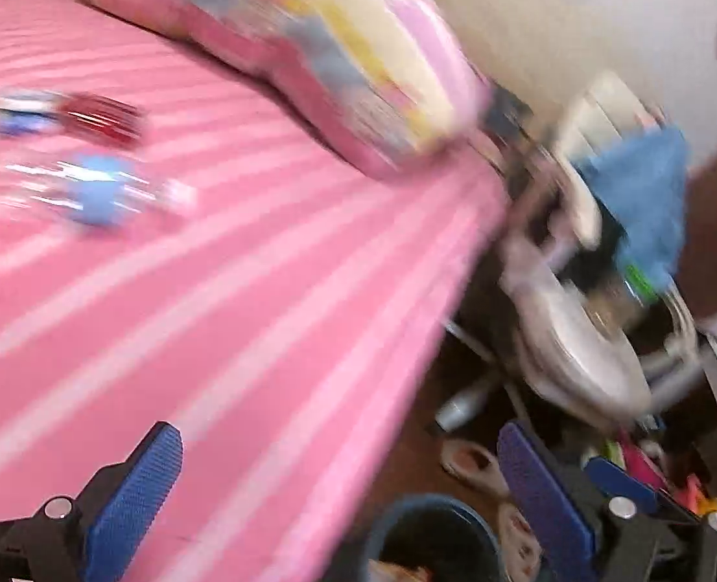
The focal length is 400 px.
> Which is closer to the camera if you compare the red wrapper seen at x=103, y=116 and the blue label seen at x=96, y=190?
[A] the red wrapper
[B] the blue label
B
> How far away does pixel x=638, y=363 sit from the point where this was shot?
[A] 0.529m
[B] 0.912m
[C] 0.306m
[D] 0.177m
B
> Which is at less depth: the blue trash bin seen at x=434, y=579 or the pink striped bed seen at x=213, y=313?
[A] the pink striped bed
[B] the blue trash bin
A
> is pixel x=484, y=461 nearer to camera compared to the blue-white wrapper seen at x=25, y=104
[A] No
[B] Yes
A
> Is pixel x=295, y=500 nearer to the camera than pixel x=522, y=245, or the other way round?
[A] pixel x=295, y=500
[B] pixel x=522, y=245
A
